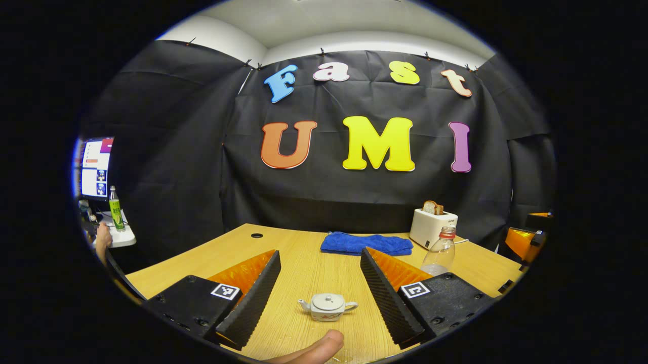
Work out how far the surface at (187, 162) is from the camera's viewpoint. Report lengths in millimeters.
614
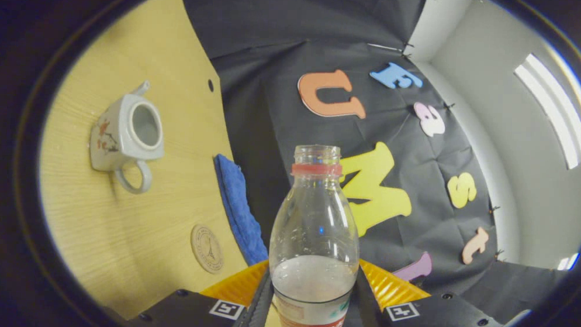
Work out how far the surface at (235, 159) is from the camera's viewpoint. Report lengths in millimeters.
749
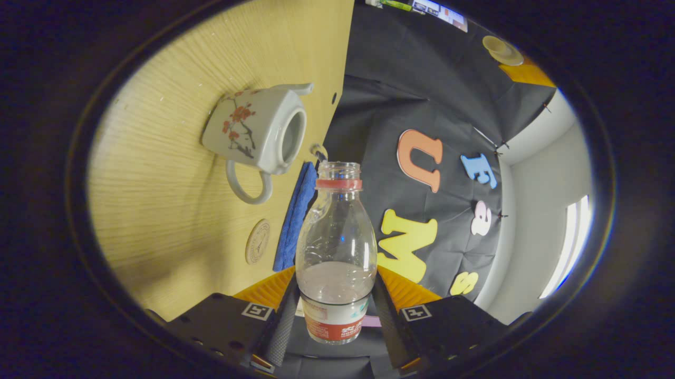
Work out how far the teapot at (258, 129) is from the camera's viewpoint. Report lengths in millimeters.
87
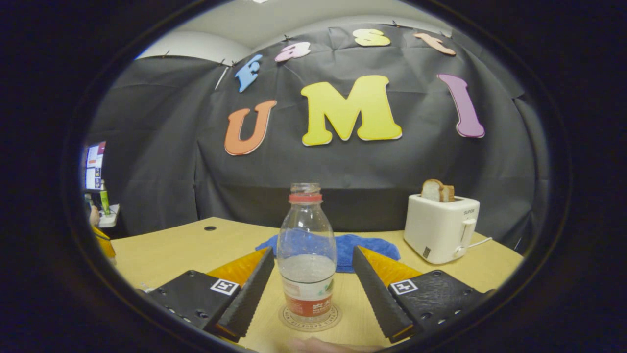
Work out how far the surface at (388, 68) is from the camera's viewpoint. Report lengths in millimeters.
449
